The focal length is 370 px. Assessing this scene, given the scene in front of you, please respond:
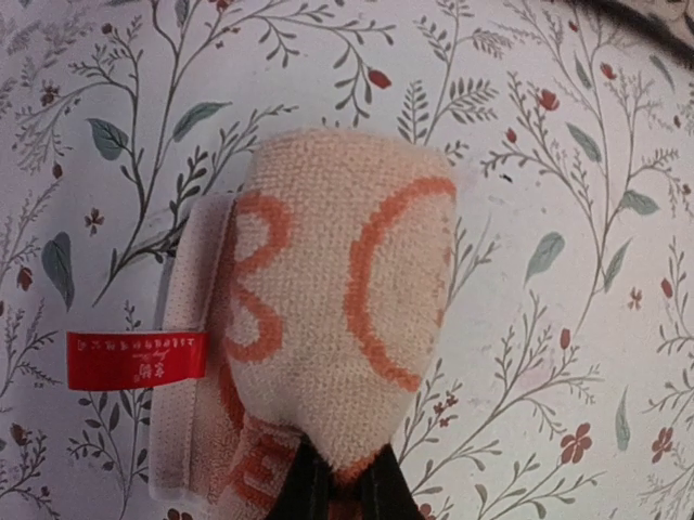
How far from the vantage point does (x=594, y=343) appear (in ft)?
0.420

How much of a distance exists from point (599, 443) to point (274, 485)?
0.137 meters

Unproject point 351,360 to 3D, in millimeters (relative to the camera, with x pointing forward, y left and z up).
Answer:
(72, -2, -21)

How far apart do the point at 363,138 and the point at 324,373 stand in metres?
0.048

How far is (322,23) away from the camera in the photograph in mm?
146

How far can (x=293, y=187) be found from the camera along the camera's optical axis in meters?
0.072

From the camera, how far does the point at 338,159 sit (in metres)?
0.072

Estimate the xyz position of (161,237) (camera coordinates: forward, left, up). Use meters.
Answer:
(0.131, 0.070, 0.007)

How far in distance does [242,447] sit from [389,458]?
47mm

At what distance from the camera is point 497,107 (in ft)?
0.465

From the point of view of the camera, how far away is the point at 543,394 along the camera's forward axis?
12.5 cm

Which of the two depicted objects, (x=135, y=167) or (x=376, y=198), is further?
(x=135, y=167)

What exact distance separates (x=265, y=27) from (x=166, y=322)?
13.3cm

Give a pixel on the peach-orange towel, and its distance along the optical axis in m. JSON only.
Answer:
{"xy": [336, 293], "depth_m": 0.072}

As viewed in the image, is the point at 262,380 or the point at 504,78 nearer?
the point at 262,380

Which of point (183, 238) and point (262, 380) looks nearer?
point (262, 380)

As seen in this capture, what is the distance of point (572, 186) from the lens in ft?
0.451

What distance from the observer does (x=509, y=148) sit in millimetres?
139
